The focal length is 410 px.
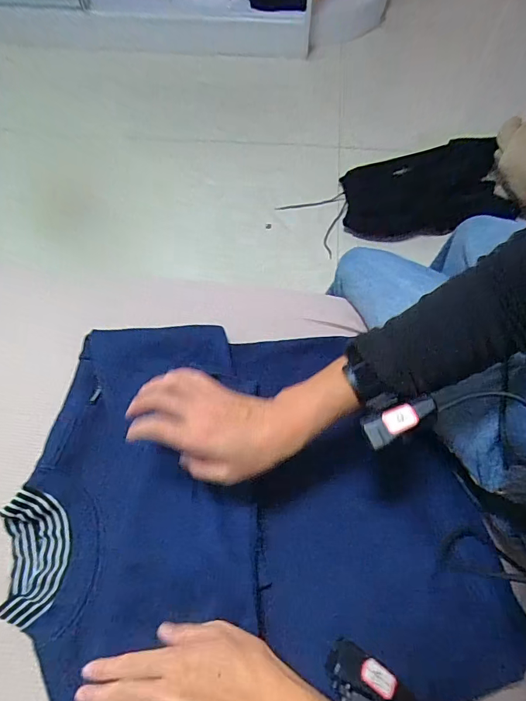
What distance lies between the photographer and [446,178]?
134.6cm

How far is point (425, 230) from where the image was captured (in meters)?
1.34

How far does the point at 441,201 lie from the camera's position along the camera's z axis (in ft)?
4.41

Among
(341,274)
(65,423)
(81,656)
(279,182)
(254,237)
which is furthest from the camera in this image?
(279,182)

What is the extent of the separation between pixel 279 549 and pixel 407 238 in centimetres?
115.1

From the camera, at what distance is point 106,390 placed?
496 millimetres

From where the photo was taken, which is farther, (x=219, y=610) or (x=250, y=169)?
(x=250, y=169)

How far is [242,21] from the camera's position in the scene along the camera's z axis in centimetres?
132.7

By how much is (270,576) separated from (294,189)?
4.694 feet

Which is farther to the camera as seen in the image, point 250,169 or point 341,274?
point 250,169

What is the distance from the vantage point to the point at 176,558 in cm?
42.1

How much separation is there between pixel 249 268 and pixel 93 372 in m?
0.95

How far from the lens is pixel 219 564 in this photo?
41.5cm

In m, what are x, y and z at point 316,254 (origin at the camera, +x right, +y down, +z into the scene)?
(0.181, -0.316, 1.409)

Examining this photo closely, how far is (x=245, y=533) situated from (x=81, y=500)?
0.18 meters

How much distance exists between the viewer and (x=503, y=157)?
1.33 m

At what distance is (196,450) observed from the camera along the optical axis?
1.215ft

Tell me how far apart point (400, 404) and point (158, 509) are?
0.927ft

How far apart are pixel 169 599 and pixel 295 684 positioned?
6.12 inches

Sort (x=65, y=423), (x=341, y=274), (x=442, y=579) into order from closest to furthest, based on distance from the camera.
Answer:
(x=442, y=579) → (x=65, y=423) → (x=341, y=274)

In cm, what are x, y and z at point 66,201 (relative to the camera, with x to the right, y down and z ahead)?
(-73.1, -54.7, 159.7)

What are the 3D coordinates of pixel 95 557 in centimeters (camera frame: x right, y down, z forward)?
(-17.8, 22.1, 42.2)

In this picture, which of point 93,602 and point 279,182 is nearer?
point 93,602
